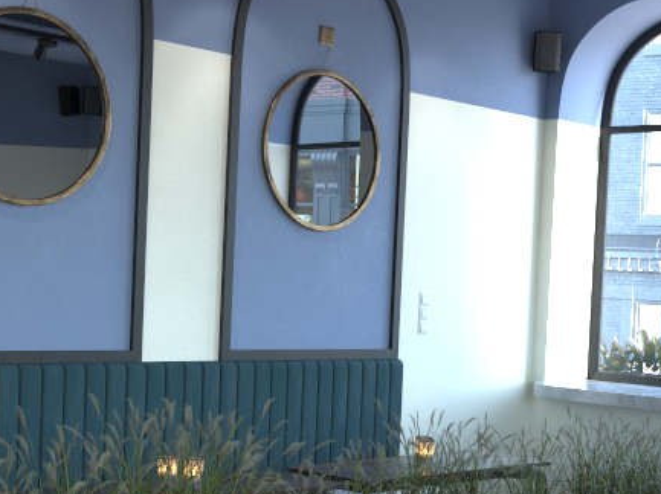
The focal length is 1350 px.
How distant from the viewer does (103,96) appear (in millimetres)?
6369

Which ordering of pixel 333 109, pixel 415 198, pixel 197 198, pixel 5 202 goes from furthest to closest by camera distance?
1. pixel 415 198
2. pixel 333 109
3. pixel 197 198
4. pixel 5 202

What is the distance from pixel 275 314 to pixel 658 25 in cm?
337

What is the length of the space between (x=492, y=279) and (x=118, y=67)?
2946 millimetres

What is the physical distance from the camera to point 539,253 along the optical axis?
867cm

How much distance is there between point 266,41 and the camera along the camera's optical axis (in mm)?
7061

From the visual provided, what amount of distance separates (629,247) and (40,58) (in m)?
4.23

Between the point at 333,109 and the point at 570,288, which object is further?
the point at 570,288

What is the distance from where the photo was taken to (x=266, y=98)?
7.07 meters

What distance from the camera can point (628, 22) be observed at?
8563mm

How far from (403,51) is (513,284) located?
171 cm

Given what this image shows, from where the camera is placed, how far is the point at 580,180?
8815mm

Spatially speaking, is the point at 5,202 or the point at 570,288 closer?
the point at 5,202

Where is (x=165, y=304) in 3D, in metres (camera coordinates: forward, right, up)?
(6.64, -0.79, -0.28)

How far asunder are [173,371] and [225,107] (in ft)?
4.42

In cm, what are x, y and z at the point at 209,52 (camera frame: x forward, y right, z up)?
(681, -58, 95)

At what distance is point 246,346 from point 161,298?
1.96ft

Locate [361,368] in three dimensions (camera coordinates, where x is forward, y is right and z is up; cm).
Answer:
(746, 17, -67)

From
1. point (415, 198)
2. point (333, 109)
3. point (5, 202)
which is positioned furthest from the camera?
point (415, 198)

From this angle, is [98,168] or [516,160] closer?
[98,168]

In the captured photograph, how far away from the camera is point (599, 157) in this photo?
29.4 ft

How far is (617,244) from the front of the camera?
8831 millimetres

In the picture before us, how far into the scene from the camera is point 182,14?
6692mm
